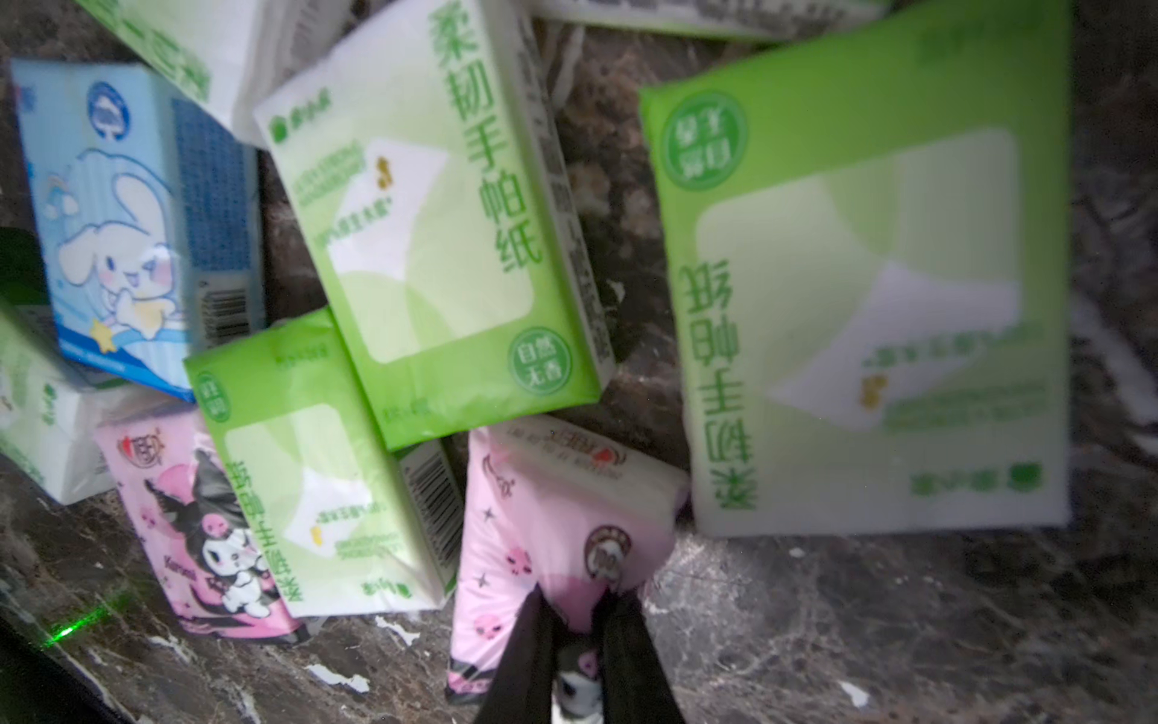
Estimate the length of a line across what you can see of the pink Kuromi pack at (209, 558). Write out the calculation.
Real size ≈ 6.9 cm
Edge pixels: (140, 415), (248, 638)
Size in pixels = √((248 − 140)² + (638 − 415)²) = 248 px
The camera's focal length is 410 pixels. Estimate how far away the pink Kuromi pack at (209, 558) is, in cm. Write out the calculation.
Depth = focal length × real size ÷ size in pixels = 410 × 6.9 ÷ 248 = 11.4 cm
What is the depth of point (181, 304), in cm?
10.2
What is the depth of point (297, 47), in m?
0.089
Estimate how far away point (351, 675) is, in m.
0.161
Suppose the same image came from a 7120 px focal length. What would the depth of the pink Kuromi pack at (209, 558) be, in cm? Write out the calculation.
Depth = focal length × real size ÷ size in pixels = 7120 × 6.9 ÷ 248 = 198.1 cm
